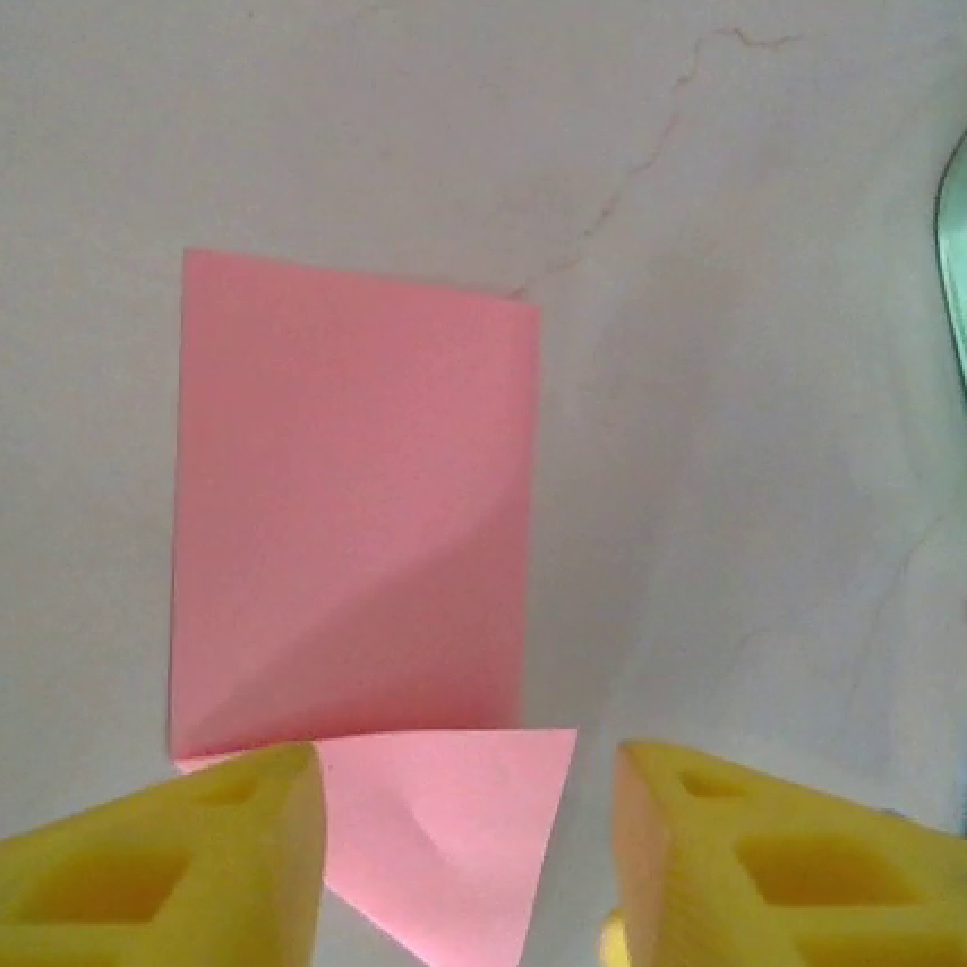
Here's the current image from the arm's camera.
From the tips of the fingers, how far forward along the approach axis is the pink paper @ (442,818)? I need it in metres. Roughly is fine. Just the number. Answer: 0.10
